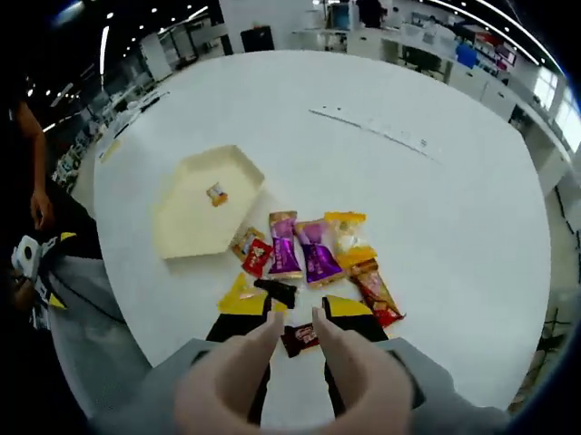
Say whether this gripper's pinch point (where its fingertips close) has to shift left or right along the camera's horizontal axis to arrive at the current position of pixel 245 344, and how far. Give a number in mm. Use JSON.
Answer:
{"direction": "left", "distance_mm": 29}

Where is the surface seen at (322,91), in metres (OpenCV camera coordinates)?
(0.074, -0.330, 0.438)

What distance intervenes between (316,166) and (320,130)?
10.0cm

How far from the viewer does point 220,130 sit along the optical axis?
0.399 meters

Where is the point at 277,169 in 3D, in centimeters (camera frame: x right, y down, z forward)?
(-2.9, -7.2, 30.5)

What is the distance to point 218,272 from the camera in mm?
230

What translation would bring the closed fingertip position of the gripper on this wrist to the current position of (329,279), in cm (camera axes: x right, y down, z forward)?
(2.7, 1.7, 7.3)

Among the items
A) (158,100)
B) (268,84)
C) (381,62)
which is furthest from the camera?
(158,100)

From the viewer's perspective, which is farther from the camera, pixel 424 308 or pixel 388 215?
pixel 388 215

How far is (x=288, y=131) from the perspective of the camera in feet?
1.159

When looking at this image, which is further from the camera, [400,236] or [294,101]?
[294,101]

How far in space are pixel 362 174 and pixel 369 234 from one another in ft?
0.326

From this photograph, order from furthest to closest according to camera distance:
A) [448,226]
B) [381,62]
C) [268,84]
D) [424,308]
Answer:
[381,62] > [268,84] > [448,226] > [424,308]

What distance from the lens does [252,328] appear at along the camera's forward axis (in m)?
0.070

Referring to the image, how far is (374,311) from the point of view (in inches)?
6.79

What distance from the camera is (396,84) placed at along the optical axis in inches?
17.58

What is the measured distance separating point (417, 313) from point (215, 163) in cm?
38.4

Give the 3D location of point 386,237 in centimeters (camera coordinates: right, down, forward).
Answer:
(11.6, 3.1, 22.4)

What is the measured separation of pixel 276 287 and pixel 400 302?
5.75 inches

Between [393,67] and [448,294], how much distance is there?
833 millimetres

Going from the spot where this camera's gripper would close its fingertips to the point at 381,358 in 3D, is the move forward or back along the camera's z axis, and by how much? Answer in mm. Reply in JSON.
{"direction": "back", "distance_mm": 79}

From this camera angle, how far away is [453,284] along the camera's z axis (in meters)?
0.175

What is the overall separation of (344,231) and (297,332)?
4.91 inches

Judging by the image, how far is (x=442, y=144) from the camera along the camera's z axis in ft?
0.972

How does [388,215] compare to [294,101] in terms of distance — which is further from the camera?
[294,101]

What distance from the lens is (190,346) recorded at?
0.169 feet

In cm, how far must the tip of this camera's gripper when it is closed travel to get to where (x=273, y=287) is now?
8.6
